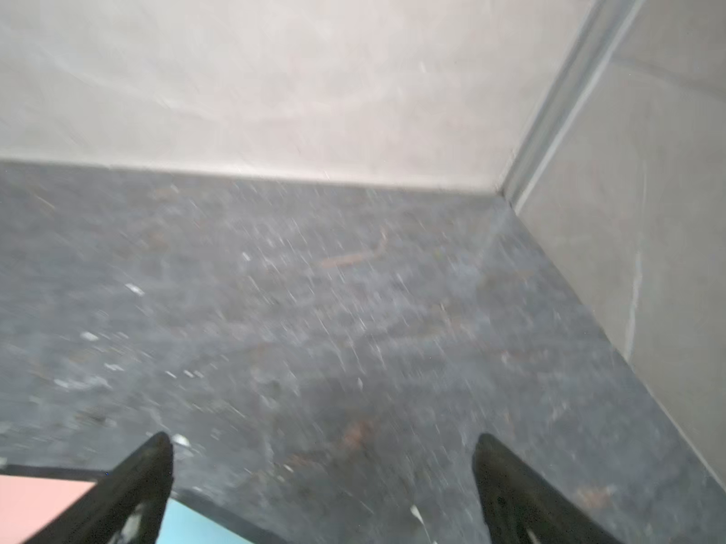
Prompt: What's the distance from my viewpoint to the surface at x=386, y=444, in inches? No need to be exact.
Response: 9 in

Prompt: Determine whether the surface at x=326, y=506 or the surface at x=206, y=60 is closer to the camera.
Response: The surface at x=326, y=506

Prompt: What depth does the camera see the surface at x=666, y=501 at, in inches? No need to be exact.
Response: 10 in

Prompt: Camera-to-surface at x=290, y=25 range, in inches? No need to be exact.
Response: 14 in

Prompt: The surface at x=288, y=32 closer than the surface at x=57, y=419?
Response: Nope

